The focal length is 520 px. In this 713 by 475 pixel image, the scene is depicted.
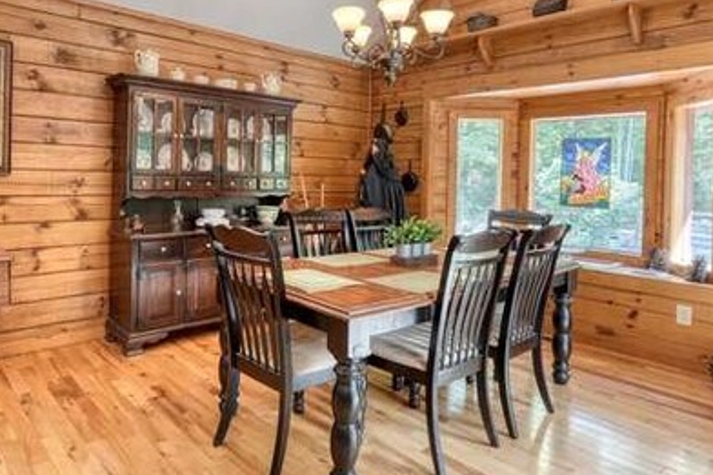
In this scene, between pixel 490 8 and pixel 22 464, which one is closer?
pixel 22 464

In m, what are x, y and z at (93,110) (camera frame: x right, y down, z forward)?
(-1.86, -0.90, 3.46)

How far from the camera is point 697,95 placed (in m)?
3.68

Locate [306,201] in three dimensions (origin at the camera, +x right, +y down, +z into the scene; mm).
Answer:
(-477, -355, 4785)

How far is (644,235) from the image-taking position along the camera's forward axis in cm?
411

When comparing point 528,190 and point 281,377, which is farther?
point 528,190

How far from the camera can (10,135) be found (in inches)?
122

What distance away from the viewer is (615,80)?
376 cm

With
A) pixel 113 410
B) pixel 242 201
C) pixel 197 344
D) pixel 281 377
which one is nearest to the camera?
pixel 281 377

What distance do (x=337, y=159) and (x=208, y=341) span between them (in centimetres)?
222

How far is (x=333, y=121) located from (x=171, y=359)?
2.72 m

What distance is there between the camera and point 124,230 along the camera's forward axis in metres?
3.51

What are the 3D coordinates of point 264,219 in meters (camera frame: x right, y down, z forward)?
(-0.77, -0.16, 4.22)

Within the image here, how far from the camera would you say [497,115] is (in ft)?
15.3

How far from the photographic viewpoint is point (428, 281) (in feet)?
8.24

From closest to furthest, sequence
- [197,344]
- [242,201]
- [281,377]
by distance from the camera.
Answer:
[281,377] → [197,344] → [242,201]

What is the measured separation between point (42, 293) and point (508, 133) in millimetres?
3924

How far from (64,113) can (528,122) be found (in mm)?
3747

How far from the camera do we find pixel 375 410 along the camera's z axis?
2864 millimetres

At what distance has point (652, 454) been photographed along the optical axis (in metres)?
2.54

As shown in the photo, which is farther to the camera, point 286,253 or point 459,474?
point 286,253

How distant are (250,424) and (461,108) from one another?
10.8 feet

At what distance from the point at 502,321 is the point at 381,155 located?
99.5 inches
